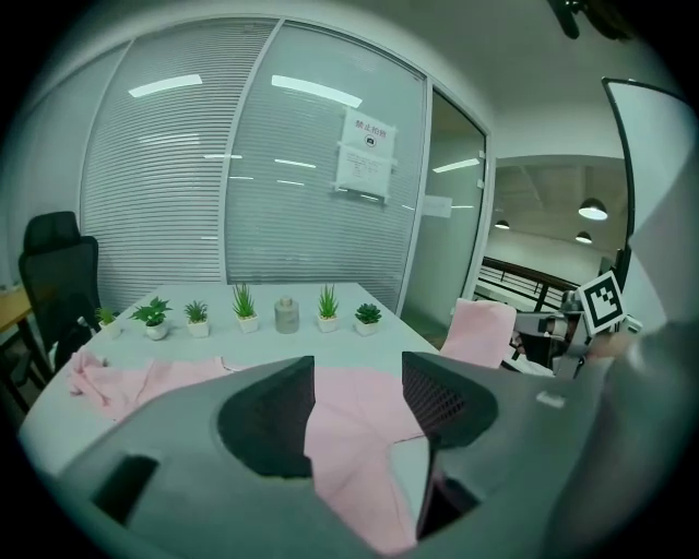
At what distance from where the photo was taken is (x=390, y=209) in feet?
3.134

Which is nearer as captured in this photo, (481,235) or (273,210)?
(273,210)

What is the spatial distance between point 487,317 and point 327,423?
0.302m

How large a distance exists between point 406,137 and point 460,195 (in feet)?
2.688

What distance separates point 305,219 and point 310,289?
353 mm

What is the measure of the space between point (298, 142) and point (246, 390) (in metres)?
0.948

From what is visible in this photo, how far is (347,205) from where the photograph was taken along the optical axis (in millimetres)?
849

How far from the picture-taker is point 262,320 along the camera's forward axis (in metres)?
0.452

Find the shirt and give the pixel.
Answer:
[350,438]

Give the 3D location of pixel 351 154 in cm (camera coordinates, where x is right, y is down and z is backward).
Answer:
(-2.3, -63.9, -75.0)

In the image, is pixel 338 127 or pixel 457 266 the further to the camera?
pixel 457 266

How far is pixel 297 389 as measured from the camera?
71 millimetres

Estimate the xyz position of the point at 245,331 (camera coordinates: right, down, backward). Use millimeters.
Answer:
(-292, 147, -378)

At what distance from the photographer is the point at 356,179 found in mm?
806

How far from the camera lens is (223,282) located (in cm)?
68.5

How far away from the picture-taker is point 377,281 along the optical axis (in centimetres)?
107.1

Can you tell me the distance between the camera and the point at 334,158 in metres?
0.742

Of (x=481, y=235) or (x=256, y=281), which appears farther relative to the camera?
(x=481, y=235)
